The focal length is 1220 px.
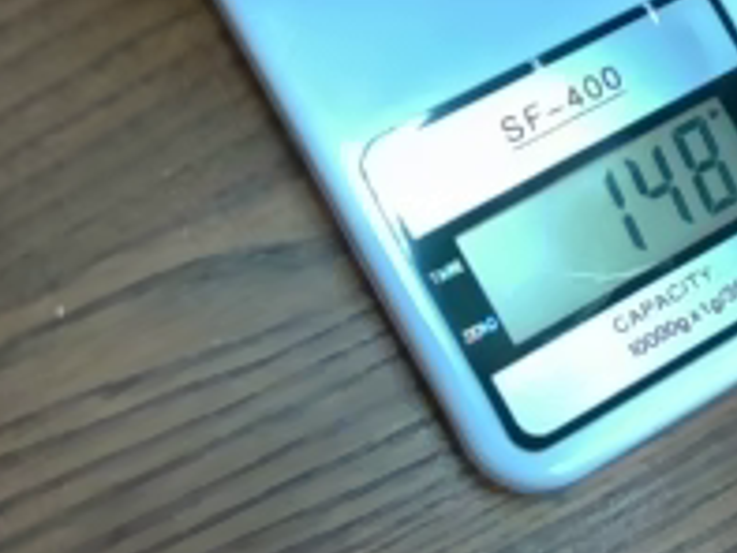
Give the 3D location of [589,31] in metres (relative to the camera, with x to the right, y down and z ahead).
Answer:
(0.037, -0.041, 0.200)

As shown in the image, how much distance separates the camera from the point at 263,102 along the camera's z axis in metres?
0.220

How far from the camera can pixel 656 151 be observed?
19.7 centimetres

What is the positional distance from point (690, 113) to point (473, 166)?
0.038 meters

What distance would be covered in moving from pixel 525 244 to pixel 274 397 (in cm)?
4.9

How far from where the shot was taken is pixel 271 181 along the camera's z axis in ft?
0.711

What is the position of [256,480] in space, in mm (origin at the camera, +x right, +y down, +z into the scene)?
(-17, 33, 205)

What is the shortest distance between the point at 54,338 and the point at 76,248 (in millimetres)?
16

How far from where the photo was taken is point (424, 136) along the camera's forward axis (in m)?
0.197

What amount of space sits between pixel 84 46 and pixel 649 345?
113 mm

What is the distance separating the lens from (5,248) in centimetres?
21.5

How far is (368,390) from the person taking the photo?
20.7cm

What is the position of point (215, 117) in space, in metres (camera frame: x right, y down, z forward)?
(-0.026, -0.028, 0.220)

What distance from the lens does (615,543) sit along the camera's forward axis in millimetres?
200

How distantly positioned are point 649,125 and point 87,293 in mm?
98

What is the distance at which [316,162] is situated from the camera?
19.9 centimetres

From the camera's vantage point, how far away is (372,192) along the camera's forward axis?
0.196 metres
